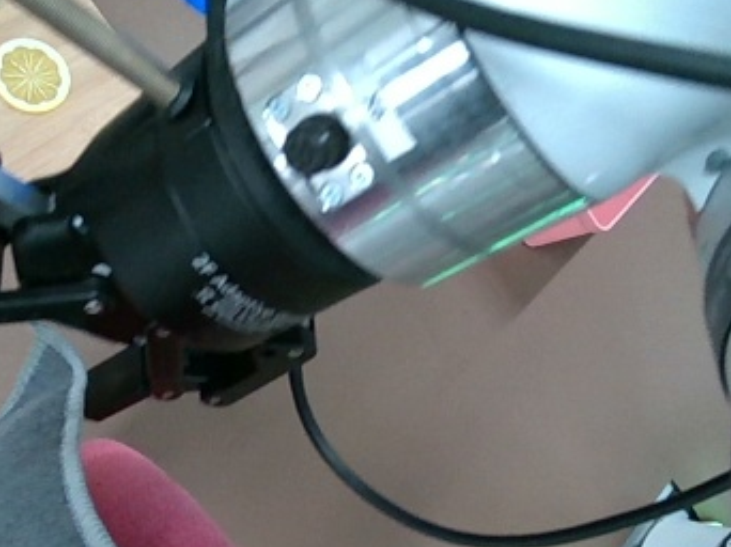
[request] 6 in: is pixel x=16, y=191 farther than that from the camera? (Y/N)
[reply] Y.
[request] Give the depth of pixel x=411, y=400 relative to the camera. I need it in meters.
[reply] 0.771 m.
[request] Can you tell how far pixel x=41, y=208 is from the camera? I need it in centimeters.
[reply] 26.7 cm.
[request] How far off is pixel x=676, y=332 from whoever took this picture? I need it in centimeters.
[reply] 101.0 cm.
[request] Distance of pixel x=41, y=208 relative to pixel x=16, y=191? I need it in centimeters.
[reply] 1.0 cm.
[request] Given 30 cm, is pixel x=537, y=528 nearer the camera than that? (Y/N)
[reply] N.
